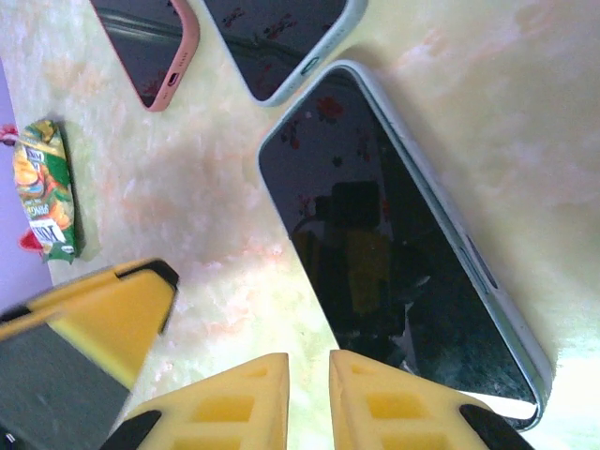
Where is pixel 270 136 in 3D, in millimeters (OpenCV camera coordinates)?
(-16, -43, 178)

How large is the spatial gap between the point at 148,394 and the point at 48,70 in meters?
0.36

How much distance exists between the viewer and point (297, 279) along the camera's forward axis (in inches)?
7.71

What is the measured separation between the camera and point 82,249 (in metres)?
0.40

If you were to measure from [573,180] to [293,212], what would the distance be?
0.11 meters

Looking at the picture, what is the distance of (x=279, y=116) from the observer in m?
0.19

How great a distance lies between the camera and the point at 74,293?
16.0cm

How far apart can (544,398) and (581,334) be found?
2.4 centimetres

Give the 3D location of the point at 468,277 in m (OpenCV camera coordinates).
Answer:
(0.056, 0.018, 0.122)

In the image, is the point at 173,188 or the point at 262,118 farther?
the point at 173,188

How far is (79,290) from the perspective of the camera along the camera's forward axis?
0.528 ft

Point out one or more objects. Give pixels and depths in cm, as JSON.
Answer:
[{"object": "pale case", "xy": [459, 234], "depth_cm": 12.8}]

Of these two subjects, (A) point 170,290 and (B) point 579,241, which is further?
(A) point 170,290

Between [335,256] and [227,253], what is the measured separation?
0.10 meters

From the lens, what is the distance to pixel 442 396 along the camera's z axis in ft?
0.22

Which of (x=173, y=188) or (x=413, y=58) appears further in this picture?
(x=173, y=188)

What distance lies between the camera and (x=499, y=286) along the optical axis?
129mm

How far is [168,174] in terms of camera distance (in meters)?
0.27
